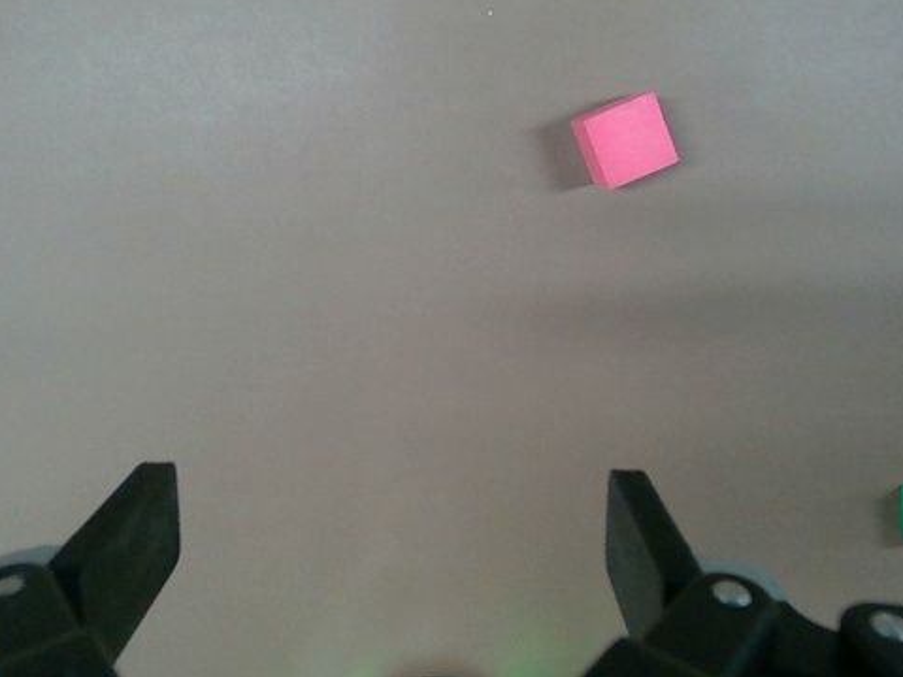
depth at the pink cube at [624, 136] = 0.573 meters
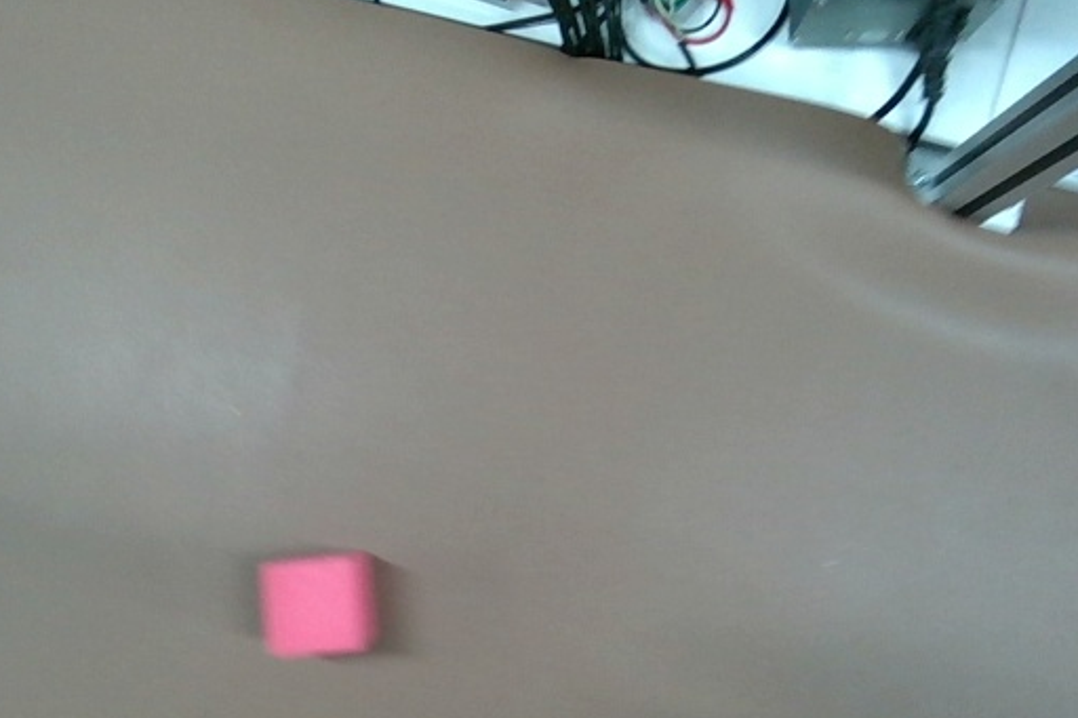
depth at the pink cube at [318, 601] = 0.522 meters
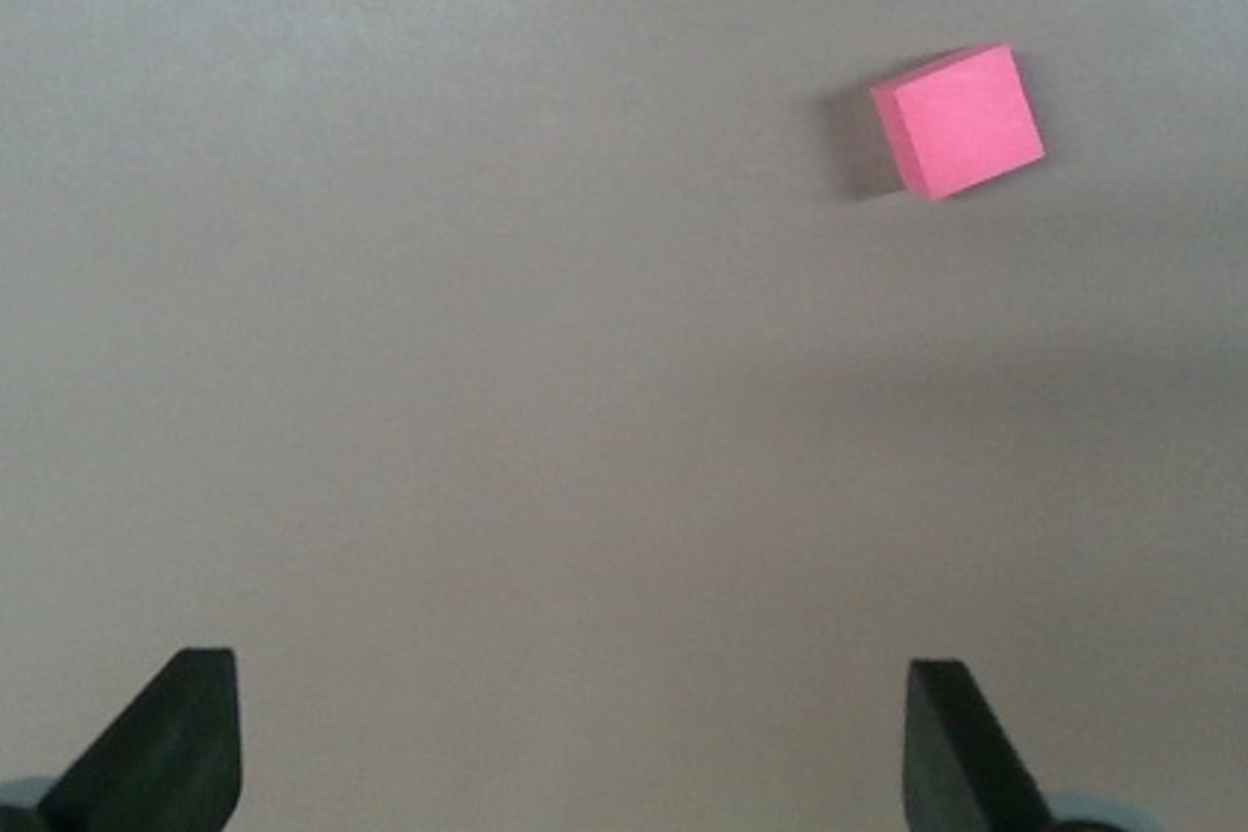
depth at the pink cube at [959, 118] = 0.556 meters
